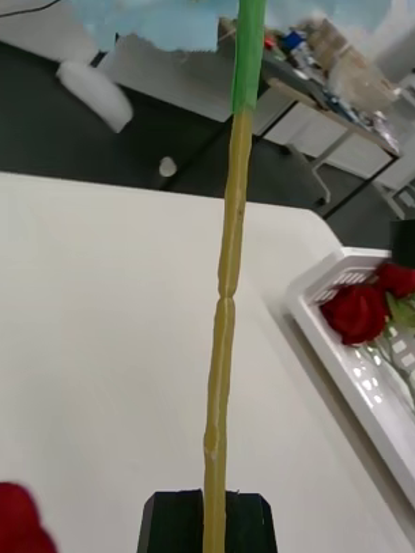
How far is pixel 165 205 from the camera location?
696mm

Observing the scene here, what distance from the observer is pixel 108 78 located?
7.681 feet

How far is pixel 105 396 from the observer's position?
435mm

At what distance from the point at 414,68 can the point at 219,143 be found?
158.0cm

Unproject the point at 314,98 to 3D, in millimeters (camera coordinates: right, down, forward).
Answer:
(447, -744, 2174)

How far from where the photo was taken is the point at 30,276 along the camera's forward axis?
1.501 ft

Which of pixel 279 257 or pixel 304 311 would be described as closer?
pixel 304 311

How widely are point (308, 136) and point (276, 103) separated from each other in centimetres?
58.3

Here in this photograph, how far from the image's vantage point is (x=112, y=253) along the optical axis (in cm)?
55.4

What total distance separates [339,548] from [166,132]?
95.40 inches

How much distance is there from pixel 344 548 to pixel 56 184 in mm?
464

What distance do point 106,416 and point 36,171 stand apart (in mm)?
1523

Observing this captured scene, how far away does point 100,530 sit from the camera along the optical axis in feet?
1.190

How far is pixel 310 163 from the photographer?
3950 mm

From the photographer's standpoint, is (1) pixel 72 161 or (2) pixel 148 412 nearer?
(2) pixel 148 412

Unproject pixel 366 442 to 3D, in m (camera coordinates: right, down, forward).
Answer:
(0.199, 0.207, 0.677)

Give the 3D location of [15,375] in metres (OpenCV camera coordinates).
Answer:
(-0.138, 0.071, 0.389)

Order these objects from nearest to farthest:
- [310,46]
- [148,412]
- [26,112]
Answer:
[148,412]
[26,112]
[310,46]

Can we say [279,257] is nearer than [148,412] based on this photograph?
No

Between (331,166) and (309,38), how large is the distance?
193.0cm

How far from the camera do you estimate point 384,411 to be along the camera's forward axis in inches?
29.59

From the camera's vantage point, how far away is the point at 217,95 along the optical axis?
9.805 ft

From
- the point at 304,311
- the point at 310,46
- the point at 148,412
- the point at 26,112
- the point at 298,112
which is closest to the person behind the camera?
the point at 148,412
